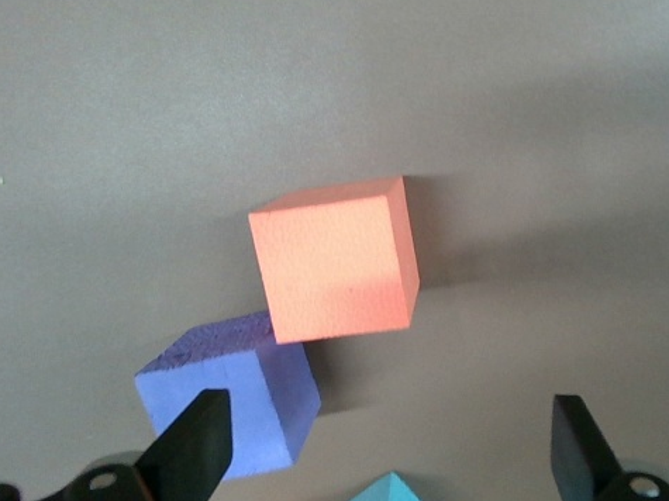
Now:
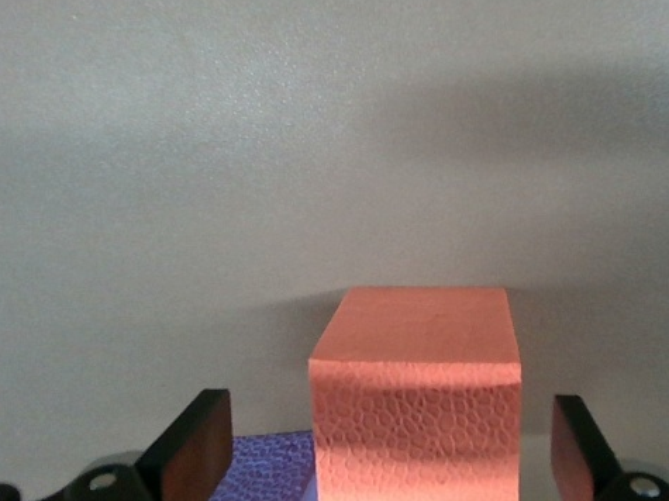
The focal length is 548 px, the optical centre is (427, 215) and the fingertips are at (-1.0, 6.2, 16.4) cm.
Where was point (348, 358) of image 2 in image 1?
[275, 210]
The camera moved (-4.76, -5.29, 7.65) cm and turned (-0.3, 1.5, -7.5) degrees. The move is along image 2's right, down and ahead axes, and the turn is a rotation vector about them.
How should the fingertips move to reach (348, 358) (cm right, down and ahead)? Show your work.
Match in image 1: (275, 210)
Lens distortion: small
Without the rotation = (275, 210) rotated by (0.3, -1.5, 7.5) degrees = (262, 186)
Disparity in y = 186 - 358 = -172 px
Pixels from centre = 186 - 215 = -29 px
Depth = (focal length · move down - pixels from centre · move ahead) / disparity = (548 · (-5.29) - (-29) · 7.65) / (-172) = (-2898.92 - (-221.85)) / (-172) = -2677.07 / (-172) = 15.6 cm
Right of the camera = (x - centre x) · depth / focal length = (348 - 427) · 15.6 / 548 = -2.2 cm
Down from the camera = (y - centre y) · depth / focal length = (358 - 215) · 15.6 / 548 = 4.1 cm
From the fingertips = (right, down, depth) - fingertips = (-2.2, 4.1, 15.6) - (-1.0, 6.2, 16.4) = (-1.2, -2.1, -0.8) cm
Would the fingertips close on that exact spot? no
